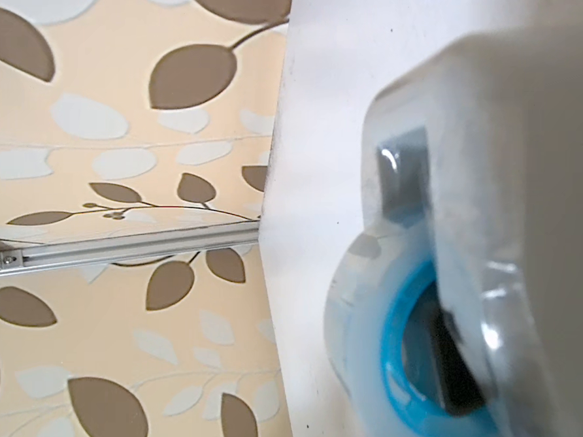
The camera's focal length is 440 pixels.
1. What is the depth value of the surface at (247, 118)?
Close to 55.3 cm.
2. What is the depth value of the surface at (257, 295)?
Close to 87.1 cm.
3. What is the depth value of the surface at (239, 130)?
Close to 57.6 cm.
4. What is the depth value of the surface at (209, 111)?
Close to 53.3 cm.
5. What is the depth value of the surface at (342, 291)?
Close to 7.5 cm.
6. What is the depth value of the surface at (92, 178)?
Close to 64.8 cm.
